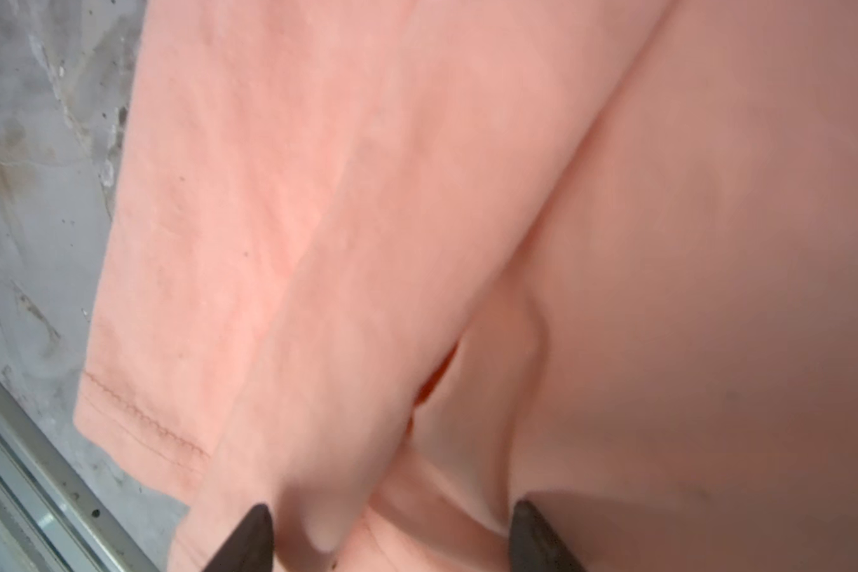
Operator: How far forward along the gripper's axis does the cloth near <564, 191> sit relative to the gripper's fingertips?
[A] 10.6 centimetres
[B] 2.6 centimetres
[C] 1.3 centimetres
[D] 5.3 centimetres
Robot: [C] 1.3 centimetres
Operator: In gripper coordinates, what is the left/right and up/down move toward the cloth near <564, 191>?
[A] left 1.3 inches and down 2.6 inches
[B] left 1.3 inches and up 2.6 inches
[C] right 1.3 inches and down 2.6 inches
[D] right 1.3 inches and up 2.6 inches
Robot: [D] right 1.3 inches and up 2.6 inches
